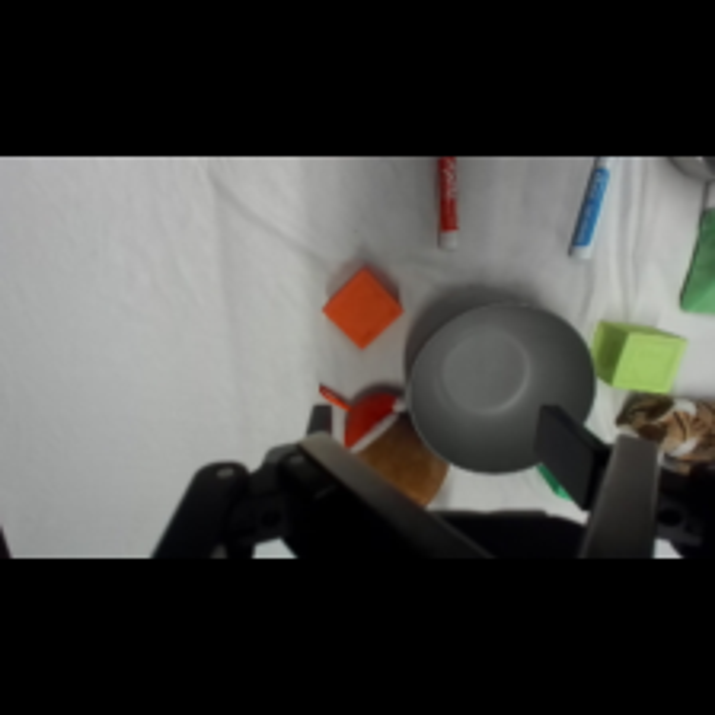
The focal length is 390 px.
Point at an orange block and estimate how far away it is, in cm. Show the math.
Position in the image: (362, 308)
Edge pixels: (343, 330), (386, 287)
Size in pixels = √((386 − 343)² + (330 − 287)²) = 61 px
Actual size ≈ 5.8 cm
Depth = focal length × actual size ÷ size in pixels = 390 × 5.8 ÷ 61 = 37.1 cm
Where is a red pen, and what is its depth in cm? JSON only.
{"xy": [448, 193], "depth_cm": 36.5}
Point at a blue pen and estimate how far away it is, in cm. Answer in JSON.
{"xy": [585, 228], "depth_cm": 37.4}
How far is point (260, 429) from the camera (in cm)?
46.2
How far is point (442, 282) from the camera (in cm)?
40.3
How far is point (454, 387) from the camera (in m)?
0.436
